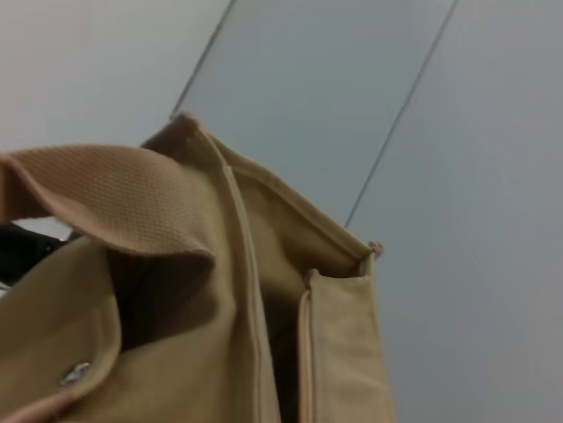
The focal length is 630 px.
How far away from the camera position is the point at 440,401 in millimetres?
525

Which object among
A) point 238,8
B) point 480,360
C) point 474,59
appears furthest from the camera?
point 238,8

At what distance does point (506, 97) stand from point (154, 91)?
49.4 centimetres

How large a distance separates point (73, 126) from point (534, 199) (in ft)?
1.864

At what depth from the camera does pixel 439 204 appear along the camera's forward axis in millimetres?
596

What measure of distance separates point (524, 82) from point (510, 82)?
0.014m

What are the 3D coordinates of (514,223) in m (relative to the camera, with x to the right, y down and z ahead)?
(0.201, 0.010, 0.547)

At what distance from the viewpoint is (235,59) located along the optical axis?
88.5cm

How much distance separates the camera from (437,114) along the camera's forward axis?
0.638 metres

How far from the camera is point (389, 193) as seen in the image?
634 millimetres

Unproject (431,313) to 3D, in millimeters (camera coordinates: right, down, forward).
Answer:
(133, 90, 559)

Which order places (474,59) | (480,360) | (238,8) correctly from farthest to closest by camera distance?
(238,8) > (474,59) > (480,360)

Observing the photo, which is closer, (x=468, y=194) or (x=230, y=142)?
(x=468, y=194)

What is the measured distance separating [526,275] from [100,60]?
592 millimetres

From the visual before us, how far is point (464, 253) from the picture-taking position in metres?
0.562

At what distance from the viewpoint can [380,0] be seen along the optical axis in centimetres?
75.4

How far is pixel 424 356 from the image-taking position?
54.8cm

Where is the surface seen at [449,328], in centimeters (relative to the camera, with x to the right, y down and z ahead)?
(14.4, 10.0, 54.4)

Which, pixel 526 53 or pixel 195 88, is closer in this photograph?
pixel 526 53

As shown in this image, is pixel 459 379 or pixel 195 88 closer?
pixel 459 379

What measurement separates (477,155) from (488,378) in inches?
8.06

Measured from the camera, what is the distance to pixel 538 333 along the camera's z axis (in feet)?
1.648
